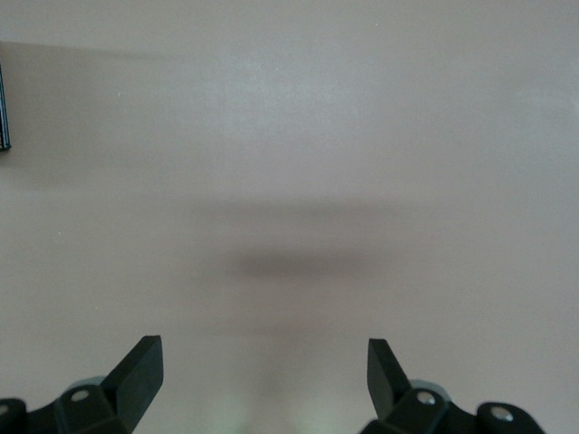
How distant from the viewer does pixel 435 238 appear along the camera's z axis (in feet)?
1.924

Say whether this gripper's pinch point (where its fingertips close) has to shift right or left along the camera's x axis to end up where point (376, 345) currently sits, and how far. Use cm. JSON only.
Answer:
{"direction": "right", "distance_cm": 4.5}

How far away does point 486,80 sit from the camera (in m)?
0.537

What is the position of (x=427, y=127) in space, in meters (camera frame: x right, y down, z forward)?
(0.214, -0.144, 0.550)

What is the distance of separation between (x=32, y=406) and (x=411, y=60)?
881 mm

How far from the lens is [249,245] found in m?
0.581

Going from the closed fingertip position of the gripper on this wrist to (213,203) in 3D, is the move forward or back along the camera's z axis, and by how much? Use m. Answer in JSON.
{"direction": "forward", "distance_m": 0.402}

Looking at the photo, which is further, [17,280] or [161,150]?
[17,280]

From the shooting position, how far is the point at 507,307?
615 mm

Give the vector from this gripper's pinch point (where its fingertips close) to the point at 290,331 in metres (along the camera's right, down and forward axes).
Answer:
(0.009, 0.139, 0.451)

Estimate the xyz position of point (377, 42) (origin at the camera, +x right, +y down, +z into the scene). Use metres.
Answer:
(0.129, -0.264, 0.523)

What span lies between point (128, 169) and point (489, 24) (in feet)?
1.958

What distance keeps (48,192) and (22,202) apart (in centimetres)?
4.7

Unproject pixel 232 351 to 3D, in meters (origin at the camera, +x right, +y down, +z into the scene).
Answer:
(-0.106, 0.236, 0.619)

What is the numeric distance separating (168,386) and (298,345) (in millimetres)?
247

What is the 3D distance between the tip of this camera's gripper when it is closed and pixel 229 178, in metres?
0.423

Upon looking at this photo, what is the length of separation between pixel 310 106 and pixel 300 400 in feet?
1.711

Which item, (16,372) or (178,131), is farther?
(16,372)

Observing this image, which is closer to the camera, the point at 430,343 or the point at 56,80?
the point at 56,80

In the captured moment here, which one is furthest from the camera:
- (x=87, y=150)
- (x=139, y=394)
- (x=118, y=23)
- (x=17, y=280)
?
(x=17, y=280)

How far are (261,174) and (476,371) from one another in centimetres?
53.0

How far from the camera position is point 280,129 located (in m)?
0.545

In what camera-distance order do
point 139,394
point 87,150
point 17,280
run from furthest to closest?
point 17,280 → point 87,150 → point 139,394

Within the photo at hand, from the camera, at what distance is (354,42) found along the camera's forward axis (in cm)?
52.2

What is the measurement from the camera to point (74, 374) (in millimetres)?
621

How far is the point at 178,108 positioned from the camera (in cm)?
53.5

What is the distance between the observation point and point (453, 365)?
635 mm
